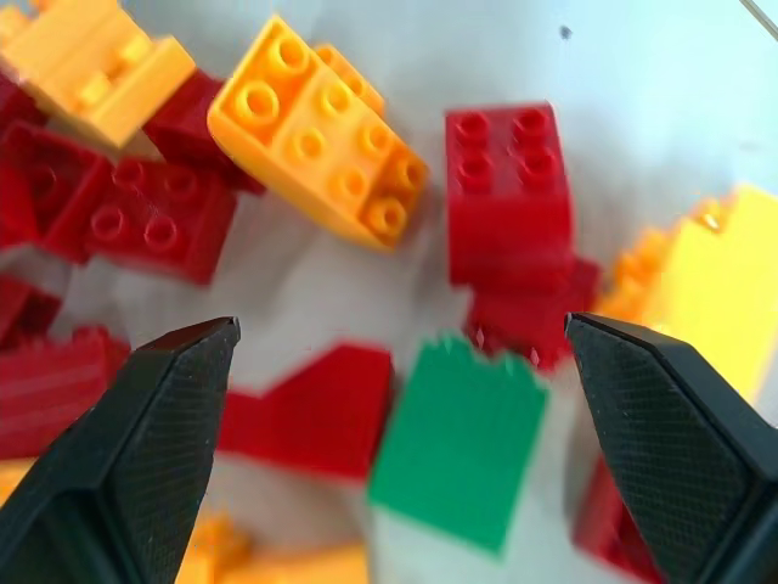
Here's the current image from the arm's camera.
required jaw opening for the yellow brick at pixel 285,118: 3.1 cm
breadth of the green block: 3.1 cm
est. length of the yellow brick at pixel 285,118: 5.4 cm
range the green block at pixel 463,428 to the yellow brick at pixel 285,118: 8.2 cm
